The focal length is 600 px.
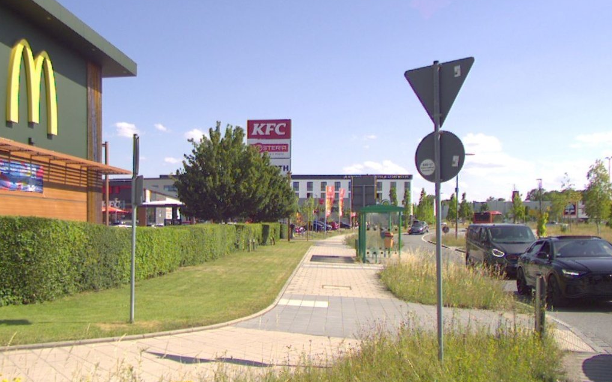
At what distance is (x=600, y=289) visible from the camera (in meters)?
15.0

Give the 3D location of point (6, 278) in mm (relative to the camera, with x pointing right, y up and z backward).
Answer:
(-5696, -1586, -10576)

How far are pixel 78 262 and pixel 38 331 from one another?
486cm

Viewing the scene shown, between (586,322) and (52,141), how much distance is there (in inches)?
747

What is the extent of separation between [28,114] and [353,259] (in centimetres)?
1543

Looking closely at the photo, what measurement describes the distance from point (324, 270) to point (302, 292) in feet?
21.7

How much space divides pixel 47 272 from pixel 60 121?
13790 mm

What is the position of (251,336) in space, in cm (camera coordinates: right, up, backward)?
(-81, -208, -874)

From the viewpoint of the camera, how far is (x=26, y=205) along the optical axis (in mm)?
20538

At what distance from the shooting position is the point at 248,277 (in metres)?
17.6

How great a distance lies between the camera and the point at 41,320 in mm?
8879

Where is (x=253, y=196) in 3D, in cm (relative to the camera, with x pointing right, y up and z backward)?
(-272, -29, -3041)

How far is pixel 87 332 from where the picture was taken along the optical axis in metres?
7.86

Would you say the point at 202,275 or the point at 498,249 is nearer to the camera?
the point at 202,275

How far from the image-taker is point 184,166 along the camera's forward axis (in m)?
31.9

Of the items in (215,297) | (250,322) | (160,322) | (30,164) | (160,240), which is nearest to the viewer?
(160,322)

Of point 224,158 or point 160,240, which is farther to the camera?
point 224,158

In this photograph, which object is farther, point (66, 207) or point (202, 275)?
point (66, 207)

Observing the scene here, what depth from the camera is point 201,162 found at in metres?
32.5

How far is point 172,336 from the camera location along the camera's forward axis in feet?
27.4

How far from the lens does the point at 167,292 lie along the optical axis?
13506 millimetres

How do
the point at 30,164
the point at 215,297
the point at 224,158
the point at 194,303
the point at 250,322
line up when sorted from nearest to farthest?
the point at 250,322, the point at 194,303, the point at 215,297, the point at 30,164, the point at 224,158

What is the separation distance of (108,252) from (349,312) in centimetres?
589
